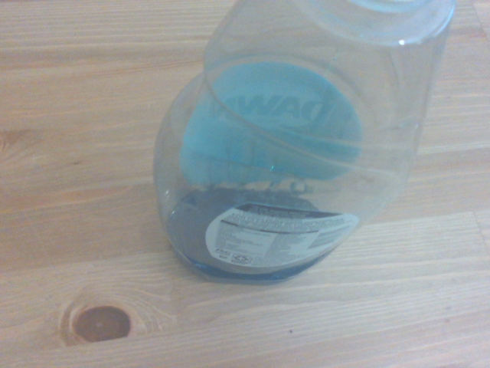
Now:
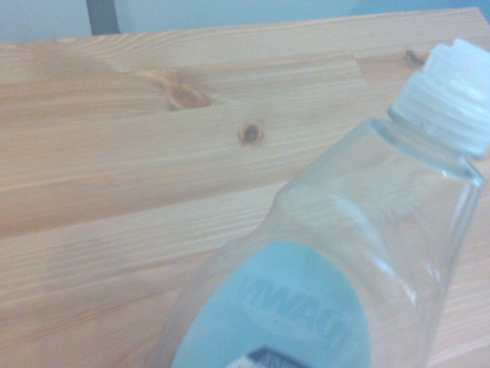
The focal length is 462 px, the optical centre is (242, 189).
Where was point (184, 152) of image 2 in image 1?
out of view
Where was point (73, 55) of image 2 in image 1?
out of view
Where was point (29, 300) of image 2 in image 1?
[124, 43]
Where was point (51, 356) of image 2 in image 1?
[140, 85]
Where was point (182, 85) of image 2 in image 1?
out of view
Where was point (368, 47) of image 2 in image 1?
out of view
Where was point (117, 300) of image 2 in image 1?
[195, 55]
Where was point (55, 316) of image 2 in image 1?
[144, 58]
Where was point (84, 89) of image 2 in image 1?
out of view
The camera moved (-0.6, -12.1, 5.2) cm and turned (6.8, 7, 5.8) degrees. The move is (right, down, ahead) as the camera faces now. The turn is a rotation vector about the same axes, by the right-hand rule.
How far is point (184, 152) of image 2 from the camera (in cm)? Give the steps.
Same point in image 1: out of view, so can't triangulate
Depth ≈ 35.4 cm
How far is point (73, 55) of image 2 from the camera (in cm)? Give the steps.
Same point in image 1: out of view, so can't triangulate
Depth ≈ 37.9 cm
